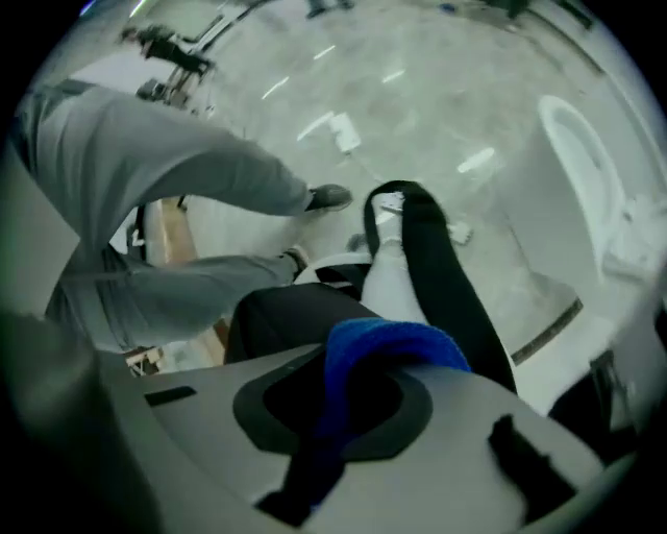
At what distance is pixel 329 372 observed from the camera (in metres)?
0.082

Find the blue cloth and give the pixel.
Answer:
(392, 349)

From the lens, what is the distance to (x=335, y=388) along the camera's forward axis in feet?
0.274

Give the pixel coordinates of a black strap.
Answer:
[448, 282]

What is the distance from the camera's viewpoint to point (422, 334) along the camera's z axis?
80 millimetres
